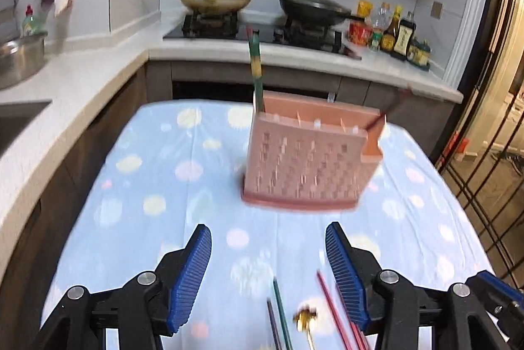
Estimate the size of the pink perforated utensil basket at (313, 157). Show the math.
Physical size ≈ 15.9 cm
Edges: (307, 210), (323, 100)
Size in pixels = √((323 - 307)² + (210 - 100)²) = 111 px
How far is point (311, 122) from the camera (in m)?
0.349
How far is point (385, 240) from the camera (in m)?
0.347
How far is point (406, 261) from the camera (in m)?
0.319
